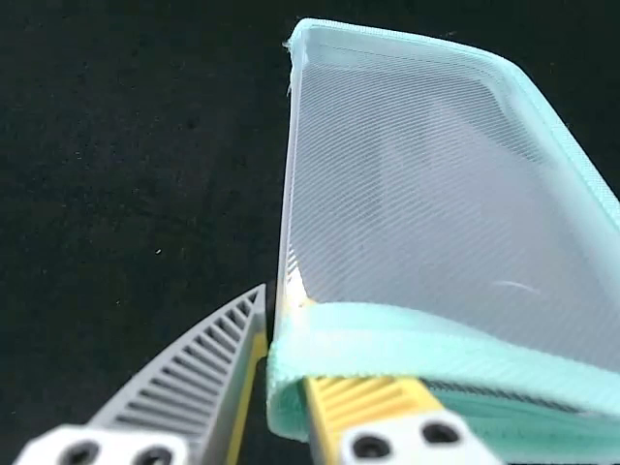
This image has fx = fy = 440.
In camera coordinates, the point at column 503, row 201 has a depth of 8.1 inches.
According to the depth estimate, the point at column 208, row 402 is 3.5 inches from the camera.
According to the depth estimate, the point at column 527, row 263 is 7.5 inches from the camera.
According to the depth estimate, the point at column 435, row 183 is 8.4 inches from the camera.
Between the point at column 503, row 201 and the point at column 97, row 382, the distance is 8.6 inches.
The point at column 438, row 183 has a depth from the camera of 8.4 inches.
